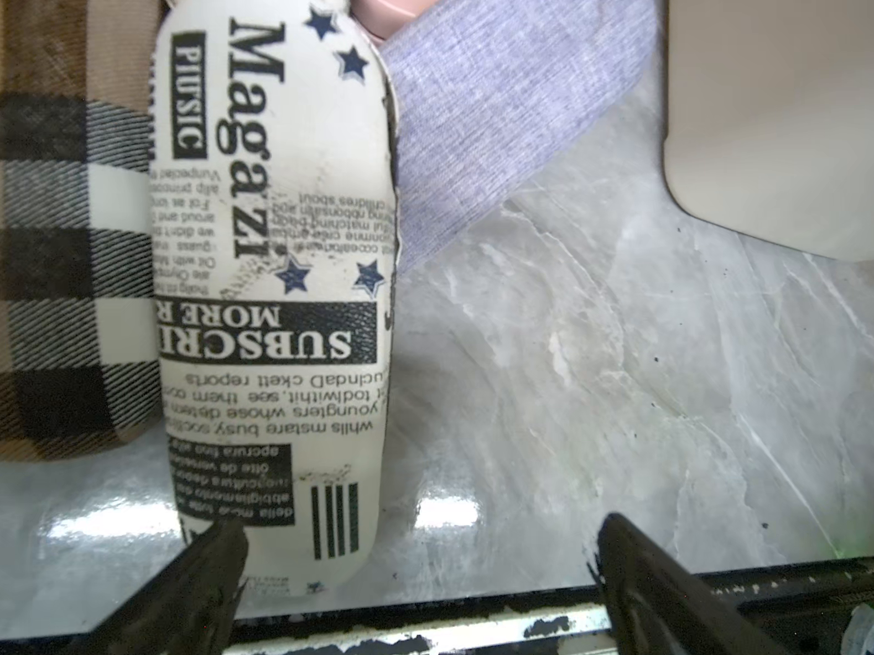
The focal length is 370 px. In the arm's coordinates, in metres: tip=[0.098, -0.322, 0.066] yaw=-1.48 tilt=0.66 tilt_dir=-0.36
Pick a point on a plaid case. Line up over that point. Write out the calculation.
Plaid case: pixel (25, 179)
Spot straight below the gripper: (373, 479)
Error right in the image ≈ -0.097 m
Error up in the image ≈ 0.084 m
Image right, in the arm's axes = (cos(yaw), sin(yaw)) = (cos(-1.48), sin(-1.48)) = (0.091, -0.996)
Image up, in the arm's axes = (-sin(yaw), cos(yaw)) = (0.996, 0.091)
Move = error right × image right + error up × image up = -0.097 × (0.091, -0.996) + 0.084 × (0.996, 0.091) = (0.075, 0.104) m
New position = tip + move = (0.098, -0.322) + (0.075, 0.104) = (0.173, -0.218) m
Length of the move = √(0.075² + 0.104²) = 0.128 m
Already lined up (within 0.02 m)? 0.128 ≥ 0.02, so no
